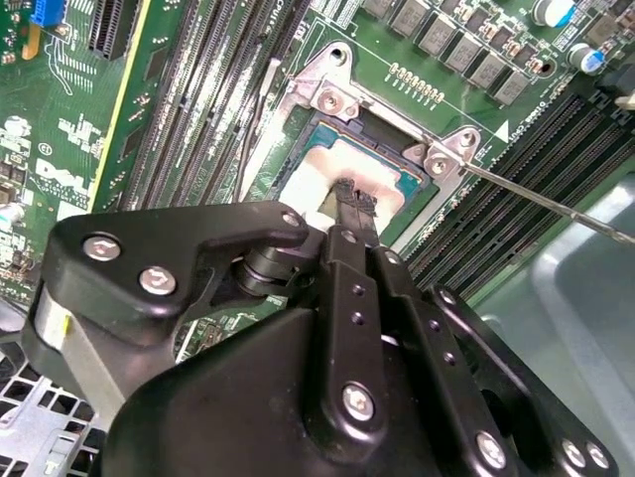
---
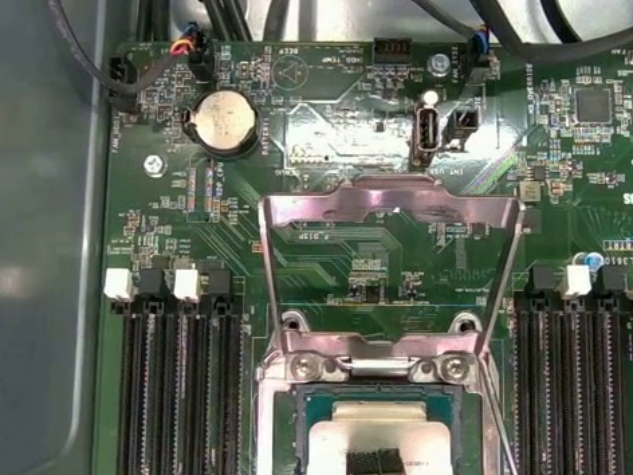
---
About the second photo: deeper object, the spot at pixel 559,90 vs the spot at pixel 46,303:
The spot at pixel 559,90.
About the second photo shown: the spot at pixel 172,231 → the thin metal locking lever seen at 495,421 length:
12.0 cm.
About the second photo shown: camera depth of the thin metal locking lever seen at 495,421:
16.1 cm.
